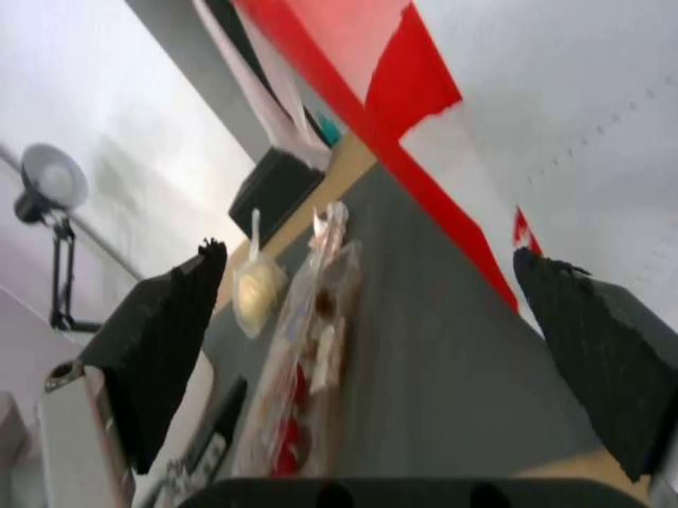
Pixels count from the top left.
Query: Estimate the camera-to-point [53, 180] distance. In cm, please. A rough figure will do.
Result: 76 centimetres
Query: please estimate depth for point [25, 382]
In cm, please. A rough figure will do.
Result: 108 centimetres
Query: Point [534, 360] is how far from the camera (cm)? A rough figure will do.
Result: 20 centimetres
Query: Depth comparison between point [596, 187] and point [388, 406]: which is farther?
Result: point [388, 406]
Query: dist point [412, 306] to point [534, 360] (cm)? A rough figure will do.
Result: 12 centimetres
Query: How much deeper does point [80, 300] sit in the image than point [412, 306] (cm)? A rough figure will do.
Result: 84 centimetres
